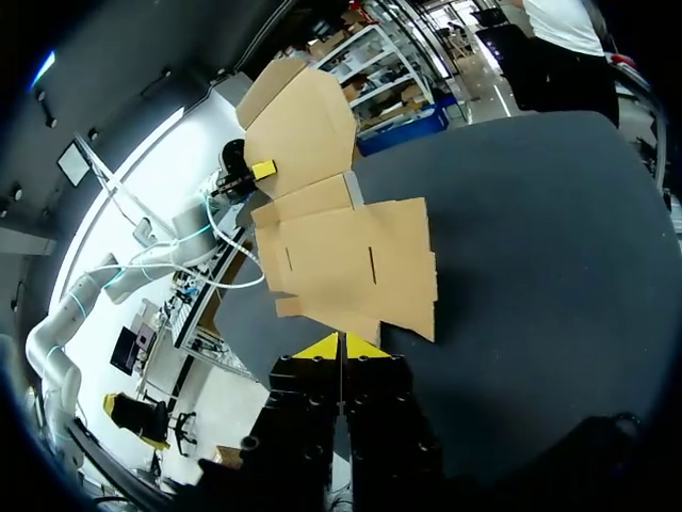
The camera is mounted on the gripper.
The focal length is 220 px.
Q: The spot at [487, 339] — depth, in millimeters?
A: 187 millimeters
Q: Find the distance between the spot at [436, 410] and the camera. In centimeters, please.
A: 17.5 centimeters
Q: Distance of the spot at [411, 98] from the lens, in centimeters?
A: 209.5 centimeters
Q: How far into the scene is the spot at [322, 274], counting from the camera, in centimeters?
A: 31.0 centimeters
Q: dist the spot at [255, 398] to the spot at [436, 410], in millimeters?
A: 1729 millimeters
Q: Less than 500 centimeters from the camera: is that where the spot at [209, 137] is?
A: yes
